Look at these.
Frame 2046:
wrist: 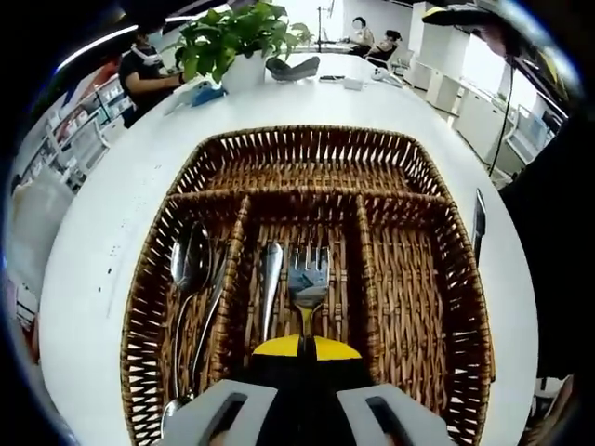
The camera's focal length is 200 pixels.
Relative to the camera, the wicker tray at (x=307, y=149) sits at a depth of 21.2 centimeters.
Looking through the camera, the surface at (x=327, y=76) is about 44.3 centimeters away.
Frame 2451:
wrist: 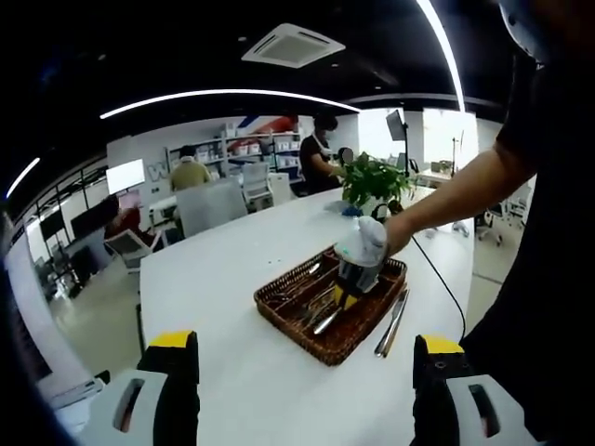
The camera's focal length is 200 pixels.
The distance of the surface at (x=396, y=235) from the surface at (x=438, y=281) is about 31.6 centimeters.
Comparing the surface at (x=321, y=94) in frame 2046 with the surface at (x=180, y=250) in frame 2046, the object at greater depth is the surface at (x=321, y=94) in frame 2046.
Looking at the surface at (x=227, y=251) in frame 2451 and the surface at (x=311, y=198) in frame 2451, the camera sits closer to the surface at (x=227, y=251) in frame 2451.
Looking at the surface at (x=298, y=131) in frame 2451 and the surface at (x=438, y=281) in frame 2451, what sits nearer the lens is the surface at (x=438, y=281) in frame 2451.
